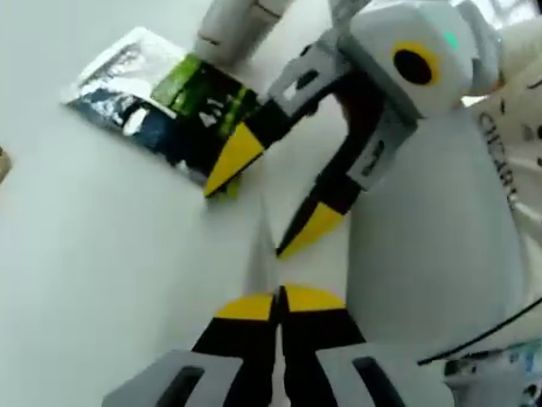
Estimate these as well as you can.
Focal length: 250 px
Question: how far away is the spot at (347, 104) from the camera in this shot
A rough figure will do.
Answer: about 6 inches

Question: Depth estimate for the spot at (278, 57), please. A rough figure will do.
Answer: about 11 inches

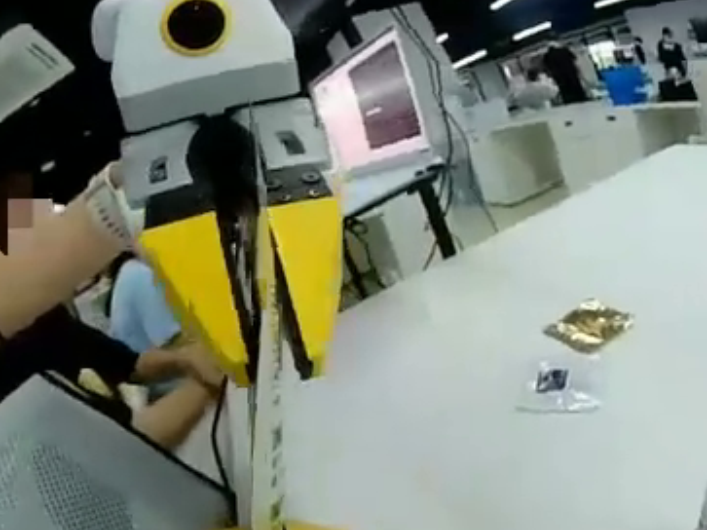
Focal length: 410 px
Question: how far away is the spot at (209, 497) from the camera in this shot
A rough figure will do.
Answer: about 10 inches

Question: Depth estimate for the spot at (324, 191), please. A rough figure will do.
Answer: about 5 inches

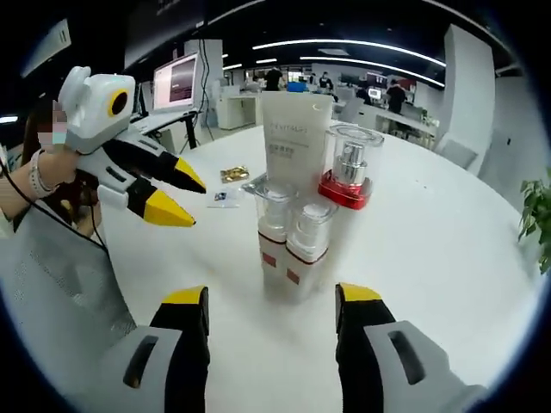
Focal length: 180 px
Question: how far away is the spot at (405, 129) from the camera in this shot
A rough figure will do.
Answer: about 93 inches

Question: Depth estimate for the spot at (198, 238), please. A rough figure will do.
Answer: about 10 inches

